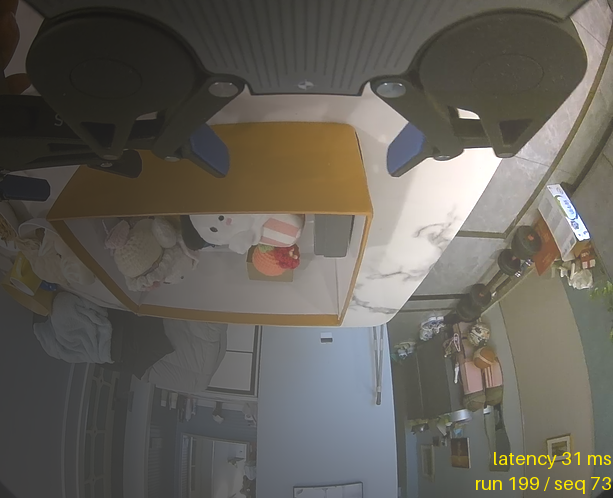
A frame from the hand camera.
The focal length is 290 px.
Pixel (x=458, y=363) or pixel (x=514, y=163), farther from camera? pixel (x=458, y=363)
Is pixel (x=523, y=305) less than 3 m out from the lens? yes
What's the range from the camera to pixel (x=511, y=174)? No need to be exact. 1.1 m
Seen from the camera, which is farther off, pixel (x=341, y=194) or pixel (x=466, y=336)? pixel (x=466, y=336)
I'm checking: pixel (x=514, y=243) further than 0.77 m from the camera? yes
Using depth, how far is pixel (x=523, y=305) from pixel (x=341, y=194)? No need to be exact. 2.2 m
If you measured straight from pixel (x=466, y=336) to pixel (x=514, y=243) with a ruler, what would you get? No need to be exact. 1.1 m
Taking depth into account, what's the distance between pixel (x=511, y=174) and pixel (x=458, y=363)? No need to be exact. 1.7 m
